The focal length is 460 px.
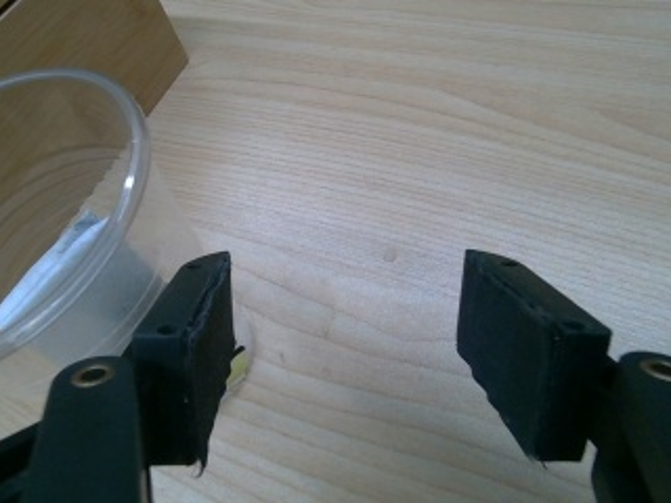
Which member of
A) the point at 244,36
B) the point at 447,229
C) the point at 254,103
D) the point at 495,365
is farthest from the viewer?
the point at 244,36

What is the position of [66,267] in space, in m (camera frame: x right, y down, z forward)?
(-0.070, 0.004, 0.114)

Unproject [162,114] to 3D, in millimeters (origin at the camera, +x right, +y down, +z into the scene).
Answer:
(-89, -71, 228)

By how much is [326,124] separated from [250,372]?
113mm

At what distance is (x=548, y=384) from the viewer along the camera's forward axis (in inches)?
2.89

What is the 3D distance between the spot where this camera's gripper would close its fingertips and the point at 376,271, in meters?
0.054

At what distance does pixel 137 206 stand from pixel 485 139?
152 mm

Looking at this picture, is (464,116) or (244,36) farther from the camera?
(244,36)

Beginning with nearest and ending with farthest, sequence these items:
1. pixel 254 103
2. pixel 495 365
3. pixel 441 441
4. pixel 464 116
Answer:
pixel 495 365, pixel 441 441, pixel 464 116, pixel 254 103

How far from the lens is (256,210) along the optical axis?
0.187 m

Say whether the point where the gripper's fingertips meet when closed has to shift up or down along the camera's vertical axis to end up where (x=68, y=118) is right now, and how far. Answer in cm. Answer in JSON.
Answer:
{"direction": "up", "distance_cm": 3.8}

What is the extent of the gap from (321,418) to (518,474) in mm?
58

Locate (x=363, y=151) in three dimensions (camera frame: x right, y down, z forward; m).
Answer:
(0.012, -0.042, 0.194)

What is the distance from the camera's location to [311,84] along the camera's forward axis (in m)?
0.220

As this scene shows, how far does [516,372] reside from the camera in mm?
82

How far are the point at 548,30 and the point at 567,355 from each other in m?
0.192

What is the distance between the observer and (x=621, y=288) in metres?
0.150

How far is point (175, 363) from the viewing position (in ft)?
0.214

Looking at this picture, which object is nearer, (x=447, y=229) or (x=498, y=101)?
(x=447, y=229)

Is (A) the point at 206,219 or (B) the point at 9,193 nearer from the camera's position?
(B) the point at 9,193

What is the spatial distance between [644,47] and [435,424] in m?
0.180

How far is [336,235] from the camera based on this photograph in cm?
17.5

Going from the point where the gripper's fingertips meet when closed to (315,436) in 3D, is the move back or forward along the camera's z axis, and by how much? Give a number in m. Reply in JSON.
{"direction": "forward", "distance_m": 0.028}

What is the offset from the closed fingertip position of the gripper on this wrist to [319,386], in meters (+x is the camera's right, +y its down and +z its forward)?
(-0.007, 0.037, 0.035)

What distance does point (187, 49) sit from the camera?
0.253 metres

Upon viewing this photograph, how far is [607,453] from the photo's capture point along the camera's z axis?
0.069 m

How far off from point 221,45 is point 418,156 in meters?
0.138
